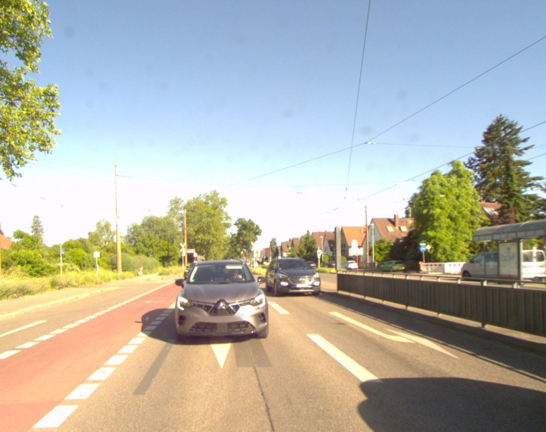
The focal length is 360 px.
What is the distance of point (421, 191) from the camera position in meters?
45.3

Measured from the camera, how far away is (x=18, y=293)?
13540 mm

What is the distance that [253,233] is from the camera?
62.6 metres

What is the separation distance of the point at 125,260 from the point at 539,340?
3689cm

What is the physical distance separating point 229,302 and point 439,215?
135 feet

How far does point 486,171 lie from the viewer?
79090 mm

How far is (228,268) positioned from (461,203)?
138ft

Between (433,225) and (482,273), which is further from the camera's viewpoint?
(433,225)

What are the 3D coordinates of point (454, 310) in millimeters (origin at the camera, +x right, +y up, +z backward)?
(3824, -2088, -8121)

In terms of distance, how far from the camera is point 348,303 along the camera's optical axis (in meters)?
13.3

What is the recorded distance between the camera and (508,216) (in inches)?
1776

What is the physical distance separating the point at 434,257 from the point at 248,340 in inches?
1657

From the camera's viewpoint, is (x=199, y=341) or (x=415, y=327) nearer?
(x=199, y=341)

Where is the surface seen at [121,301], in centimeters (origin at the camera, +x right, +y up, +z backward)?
(-668, -373, -1448)

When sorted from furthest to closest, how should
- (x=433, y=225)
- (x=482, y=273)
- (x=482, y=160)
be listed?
(x=482, y=160)
(x=433, y=225)
(x=482, y=273)

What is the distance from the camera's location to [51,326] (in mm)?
8841

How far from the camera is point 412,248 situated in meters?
48.8

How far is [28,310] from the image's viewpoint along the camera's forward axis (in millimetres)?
11159

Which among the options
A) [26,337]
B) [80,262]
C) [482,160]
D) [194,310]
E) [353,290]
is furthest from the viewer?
[482,160]

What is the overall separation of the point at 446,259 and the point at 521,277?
80.8 ft

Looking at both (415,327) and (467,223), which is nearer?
(415,327)

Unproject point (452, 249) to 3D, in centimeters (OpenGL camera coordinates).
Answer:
(1938, -406, -4279)

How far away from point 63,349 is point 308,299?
10250mm
